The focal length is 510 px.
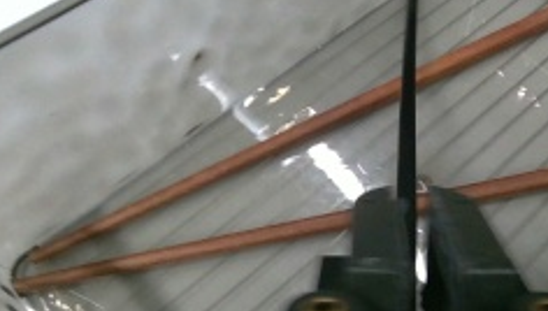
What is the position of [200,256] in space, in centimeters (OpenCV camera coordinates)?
(-2.4, 3.5, 17.7)

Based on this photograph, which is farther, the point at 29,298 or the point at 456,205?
the point at 29,298

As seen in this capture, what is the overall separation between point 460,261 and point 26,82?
0.125 meters

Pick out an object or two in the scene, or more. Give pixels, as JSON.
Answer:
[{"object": "black chopstick", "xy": [407, 75]}]

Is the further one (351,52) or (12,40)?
(351,52)

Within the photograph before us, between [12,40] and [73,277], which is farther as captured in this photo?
[73,277]

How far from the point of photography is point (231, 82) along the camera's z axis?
19.7 centimetres

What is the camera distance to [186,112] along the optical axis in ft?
0.631

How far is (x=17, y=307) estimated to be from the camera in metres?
0.170

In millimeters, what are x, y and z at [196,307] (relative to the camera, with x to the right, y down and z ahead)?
(-25, 50, 168)

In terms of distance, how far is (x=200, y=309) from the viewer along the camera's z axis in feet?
0.551

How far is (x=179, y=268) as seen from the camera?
6.93 inches

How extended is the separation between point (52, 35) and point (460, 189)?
131 millimetres

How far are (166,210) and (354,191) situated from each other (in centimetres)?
6.7

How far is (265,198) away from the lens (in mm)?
183

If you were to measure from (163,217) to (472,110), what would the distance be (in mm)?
122

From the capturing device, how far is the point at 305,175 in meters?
0.185

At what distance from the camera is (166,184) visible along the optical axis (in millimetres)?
192
